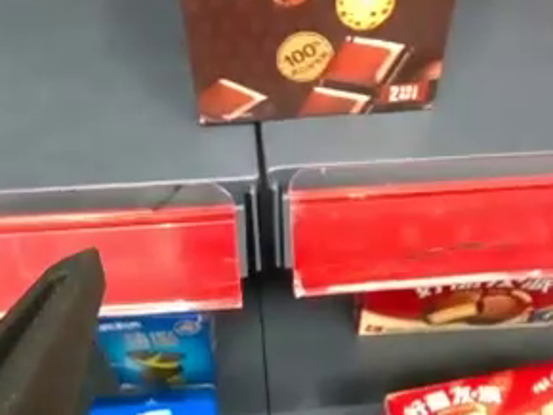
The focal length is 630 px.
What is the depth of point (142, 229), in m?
0.22
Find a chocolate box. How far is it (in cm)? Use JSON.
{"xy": [315, 21], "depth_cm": 20.7}
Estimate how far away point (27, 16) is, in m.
0.28
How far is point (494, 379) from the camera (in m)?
0.51
